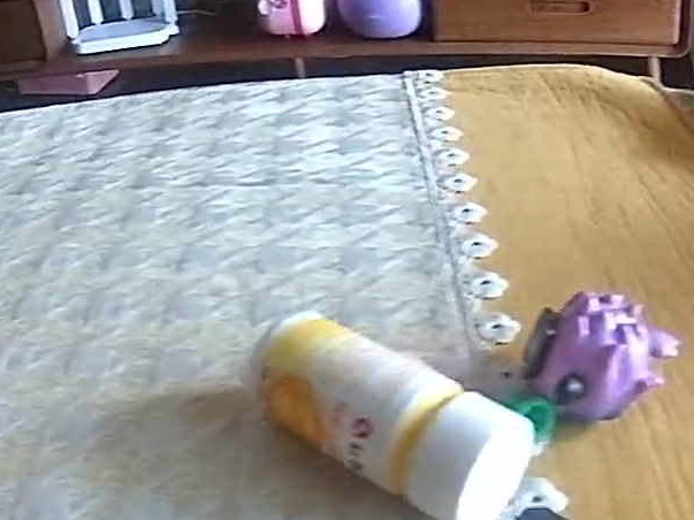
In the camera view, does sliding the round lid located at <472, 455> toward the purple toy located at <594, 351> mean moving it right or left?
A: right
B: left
A

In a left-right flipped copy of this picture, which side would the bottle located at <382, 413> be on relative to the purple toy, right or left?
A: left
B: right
B

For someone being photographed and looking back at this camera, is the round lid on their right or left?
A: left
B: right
A

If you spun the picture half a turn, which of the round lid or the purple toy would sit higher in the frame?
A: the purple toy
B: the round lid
B

